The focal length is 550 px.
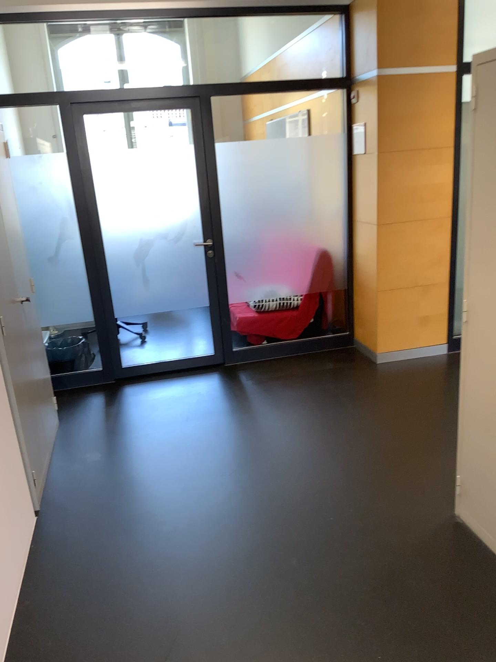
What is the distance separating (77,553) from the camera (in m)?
2.39

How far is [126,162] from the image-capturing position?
402 centimetres

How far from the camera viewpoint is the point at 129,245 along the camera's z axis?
4.18 meters

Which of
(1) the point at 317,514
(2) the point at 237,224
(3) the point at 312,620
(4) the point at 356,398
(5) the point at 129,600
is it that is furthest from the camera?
(2) the point at 237,224

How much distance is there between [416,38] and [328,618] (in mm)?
3565

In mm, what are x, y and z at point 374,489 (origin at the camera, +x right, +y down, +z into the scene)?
(630, 814, 2709)

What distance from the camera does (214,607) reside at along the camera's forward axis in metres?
2.05

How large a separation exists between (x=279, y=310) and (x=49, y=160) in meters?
2.10

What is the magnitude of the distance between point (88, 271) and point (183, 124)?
4.27 ft

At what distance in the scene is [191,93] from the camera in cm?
393

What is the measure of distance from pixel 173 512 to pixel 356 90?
319cm

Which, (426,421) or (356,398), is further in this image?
(356,398)

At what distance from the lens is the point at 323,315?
473 centimetres

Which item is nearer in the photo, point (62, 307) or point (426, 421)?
point (426, 421)

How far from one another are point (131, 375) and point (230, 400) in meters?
0.95

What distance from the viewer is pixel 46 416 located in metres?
3.22

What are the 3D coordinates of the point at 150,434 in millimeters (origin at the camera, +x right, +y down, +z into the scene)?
(-607, 692, 3434)

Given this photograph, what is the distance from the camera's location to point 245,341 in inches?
183

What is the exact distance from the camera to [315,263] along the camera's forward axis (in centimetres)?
453

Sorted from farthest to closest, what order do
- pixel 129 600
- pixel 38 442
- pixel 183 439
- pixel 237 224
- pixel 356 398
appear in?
pixel 237 224 > pixel 356 398 > pixel 183 439 > pixel 38 442 > pixel 129 600

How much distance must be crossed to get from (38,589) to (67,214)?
2.63m

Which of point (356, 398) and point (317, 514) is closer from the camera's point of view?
point (317, 514)

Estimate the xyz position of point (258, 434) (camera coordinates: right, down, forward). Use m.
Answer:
(0.07, 0.67, 3.34)
